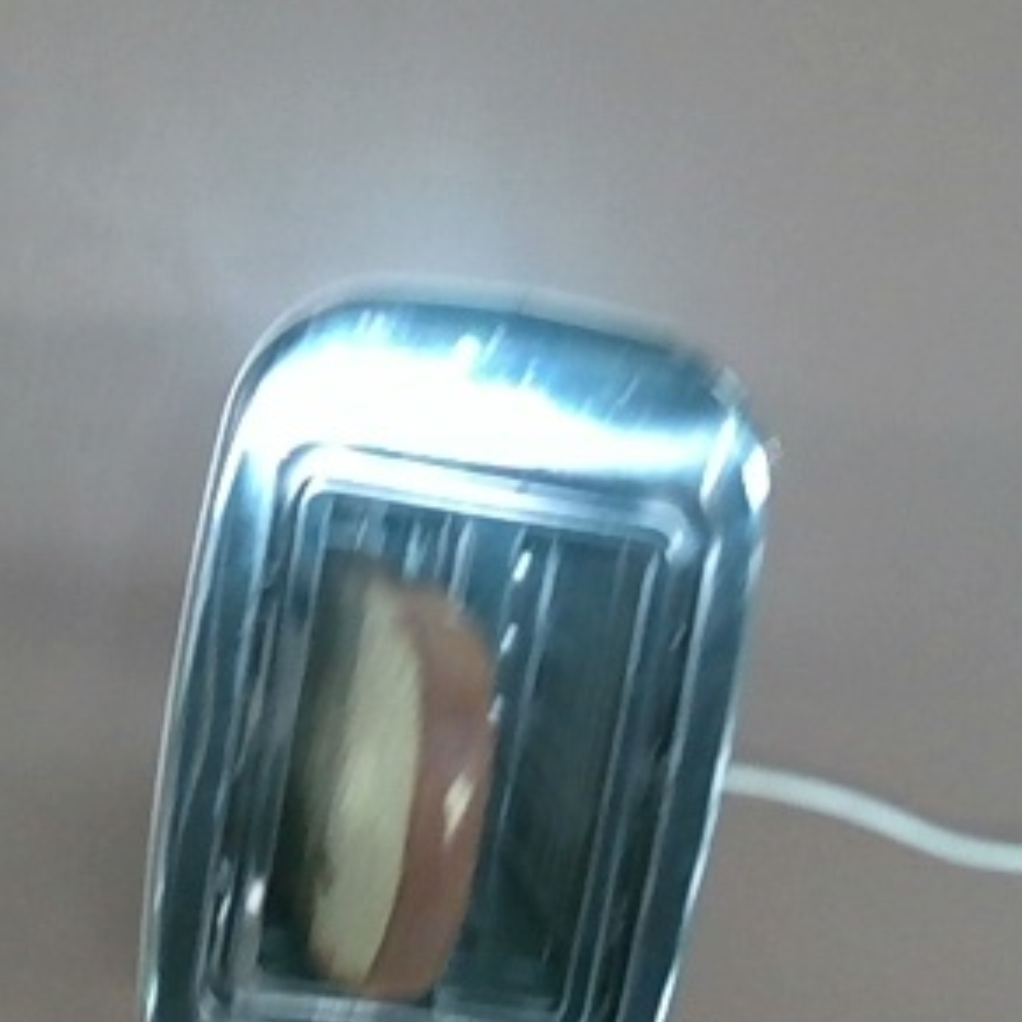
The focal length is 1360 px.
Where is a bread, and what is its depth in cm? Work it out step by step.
Pixel: (397, 687)
Edges: (353, 990), (422, 586)
Size in pixels = sqrt((422 - 353)**2 + (990 - 586)**2) = 410 px
True size ~ 10.3 cm
Depth = focal length * true size / size in pixels = 1360 * 10.3 / 410 = 34.2 cm
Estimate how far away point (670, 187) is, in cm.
53.4
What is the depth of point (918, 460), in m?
0.554
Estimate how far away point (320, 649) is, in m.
0.394
